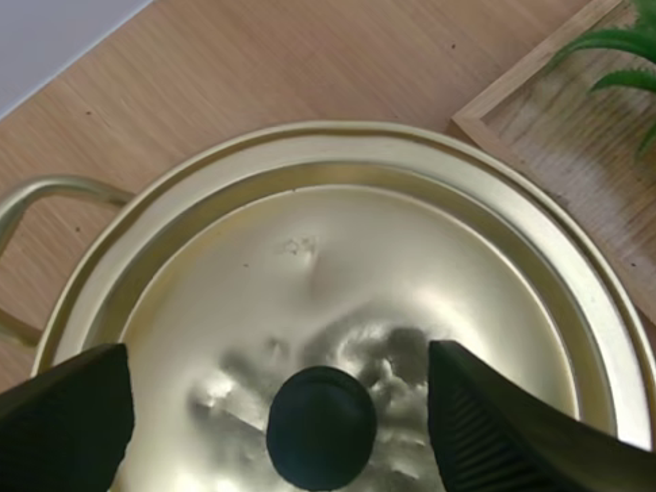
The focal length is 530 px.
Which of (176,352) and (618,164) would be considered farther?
(618,164)

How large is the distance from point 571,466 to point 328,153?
0.362ft

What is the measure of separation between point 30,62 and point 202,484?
0.218 m

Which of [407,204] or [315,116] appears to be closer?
[407,204]

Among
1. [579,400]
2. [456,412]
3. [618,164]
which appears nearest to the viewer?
[456,412]

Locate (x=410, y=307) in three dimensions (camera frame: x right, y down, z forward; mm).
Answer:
(23, 17, 146)

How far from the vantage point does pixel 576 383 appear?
0.140 m

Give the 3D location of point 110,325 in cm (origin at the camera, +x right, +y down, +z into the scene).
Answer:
(-6.3, 2.3, 15.2)

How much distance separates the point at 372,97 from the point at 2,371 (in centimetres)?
20.0

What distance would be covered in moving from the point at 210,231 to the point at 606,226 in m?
0.156

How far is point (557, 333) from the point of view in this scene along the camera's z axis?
14.3 cm

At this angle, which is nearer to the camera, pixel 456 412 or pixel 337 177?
pixel 456 412

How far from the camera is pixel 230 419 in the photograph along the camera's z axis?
0.142 metres

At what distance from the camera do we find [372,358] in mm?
143

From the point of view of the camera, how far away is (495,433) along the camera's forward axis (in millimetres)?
78

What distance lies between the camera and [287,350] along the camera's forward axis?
0.145 meters

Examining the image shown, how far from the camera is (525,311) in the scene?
14.5cm

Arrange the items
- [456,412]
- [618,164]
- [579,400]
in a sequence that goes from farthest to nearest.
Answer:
[618,164] > [579,400] > [456,412]

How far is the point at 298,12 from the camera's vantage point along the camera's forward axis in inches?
9.70

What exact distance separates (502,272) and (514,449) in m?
0.083

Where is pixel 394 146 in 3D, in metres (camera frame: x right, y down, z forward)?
(0.019, -0.029, 0.153)

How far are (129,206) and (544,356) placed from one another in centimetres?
12.4

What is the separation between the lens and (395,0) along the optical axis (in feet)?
0.799
